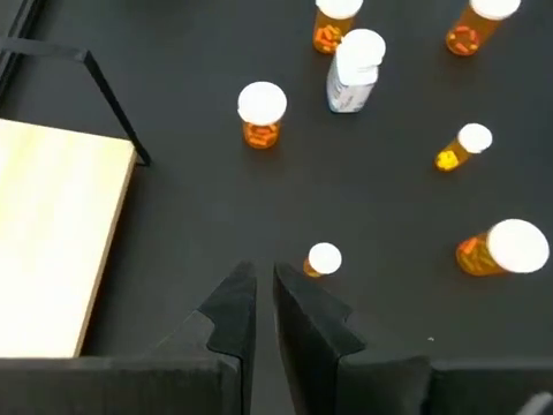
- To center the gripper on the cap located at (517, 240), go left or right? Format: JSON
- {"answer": "right"}
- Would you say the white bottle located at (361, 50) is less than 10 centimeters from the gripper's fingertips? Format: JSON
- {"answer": false}
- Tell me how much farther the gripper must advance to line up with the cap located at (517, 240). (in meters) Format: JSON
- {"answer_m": 0.194}
